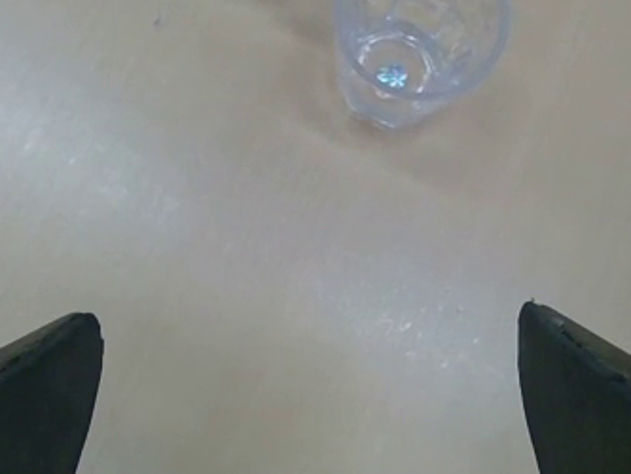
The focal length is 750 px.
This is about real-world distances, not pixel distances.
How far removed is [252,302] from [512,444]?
0.125 meters

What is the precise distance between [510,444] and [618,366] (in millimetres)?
223

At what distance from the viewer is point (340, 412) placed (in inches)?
12.29

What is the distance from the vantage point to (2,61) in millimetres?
322

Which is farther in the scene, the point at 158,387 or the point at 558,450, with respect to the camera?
the point at 158,387

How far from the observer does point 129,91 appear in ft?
1.062

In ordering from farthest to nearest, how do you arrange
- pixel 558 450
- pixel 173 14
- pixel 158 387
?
1. pixel 173 14
2. pixel 158 387
3. pixel 558 450

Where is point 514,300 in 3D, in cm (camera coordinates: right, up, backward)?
(8.6, -2.8, -32.4)

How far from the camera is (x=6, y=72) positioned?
1.053 feet

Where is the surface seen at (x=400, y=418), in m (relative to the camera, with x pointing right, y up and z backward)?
(0.036, -0.076, -0.314)

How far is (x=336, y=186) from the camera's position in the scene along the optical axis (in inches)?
12.79

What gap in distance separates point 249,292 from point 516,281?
0.116 metres

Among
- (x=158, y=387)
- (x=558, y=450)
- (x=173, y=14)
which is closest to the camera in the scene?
(x=558, y=450)

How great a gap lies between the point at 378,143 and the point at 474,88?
0.170 feet

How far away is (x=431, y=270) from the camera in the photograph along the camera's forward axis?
323 millimetres

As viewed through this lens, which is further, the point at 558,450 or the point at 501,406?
the point at 501,406

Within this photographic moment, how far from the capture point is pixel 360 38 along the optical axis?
334 millimetres

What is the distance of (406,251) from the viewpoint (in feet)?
1.061

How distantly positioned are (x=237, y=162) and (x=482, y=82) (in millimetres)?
116

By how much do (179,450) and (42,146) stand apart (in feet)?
0.455

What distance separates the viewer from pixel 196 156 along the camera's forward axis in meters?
0.322

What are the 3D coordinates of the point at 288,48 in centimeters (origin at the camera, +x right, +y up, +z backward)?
(-1.2, 8.4, -33.2)

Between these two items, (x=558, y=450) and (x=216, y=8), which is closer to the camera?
(x=558, y=450)
